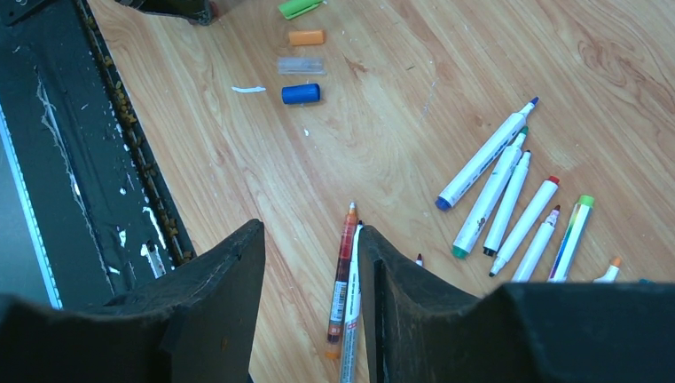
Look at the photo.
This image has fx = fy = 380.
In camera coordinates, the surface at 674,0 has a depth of 29.1 cm.
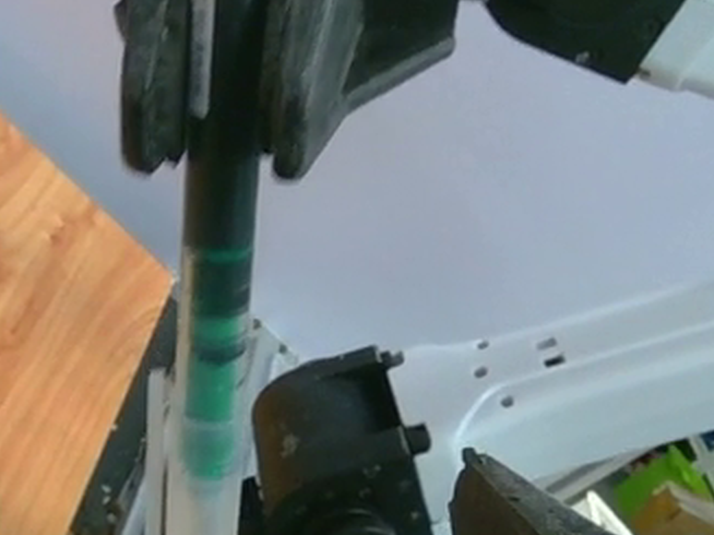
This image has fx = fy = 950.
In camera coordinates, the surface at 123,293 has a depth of 60.0 cm.
